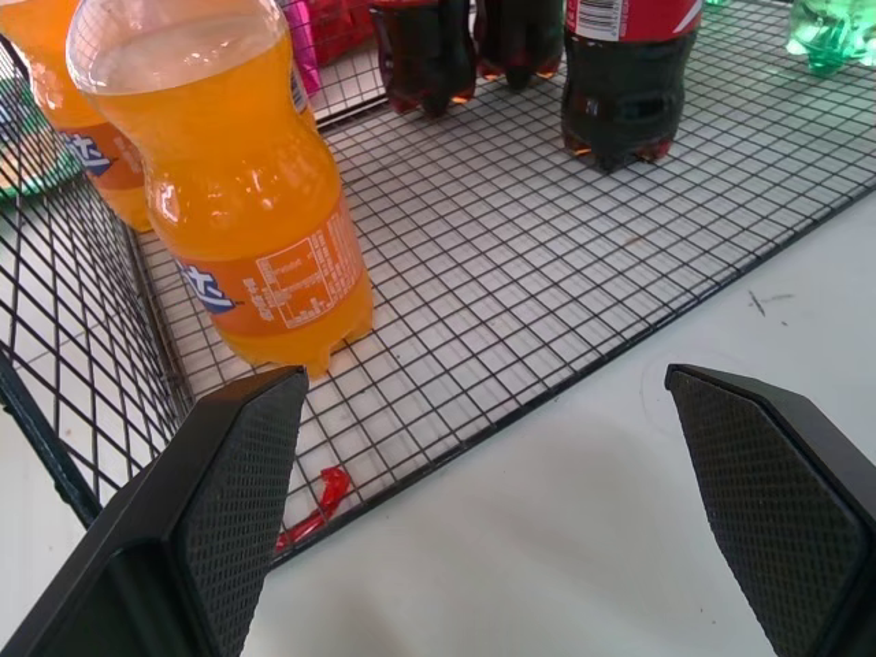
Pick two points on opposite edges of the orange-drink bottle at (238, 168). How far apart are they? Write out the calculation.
Physical span: about 6.0 cm
Endpoints: (149, 217), (315, 126)
Span in the image = sqrt((315 - 149)^2 + (217 - 126)^2) = 189 px
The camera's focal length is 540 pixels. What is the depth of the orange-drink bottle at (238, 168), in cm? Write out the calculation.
Distance = focal length * physical span / span in the image = 540 * 6.0 / 189 = 17.1 cm
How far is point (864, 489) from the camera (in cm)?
6.1
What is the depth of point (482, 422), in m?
0.186
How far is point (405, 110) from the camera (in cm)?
34.4
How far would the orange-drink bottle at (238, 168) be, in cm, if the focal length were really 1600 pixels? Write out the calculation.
Distance = focal length * physical span / span in the image = 1600 * 6.0 / 189 = 50.8 cm
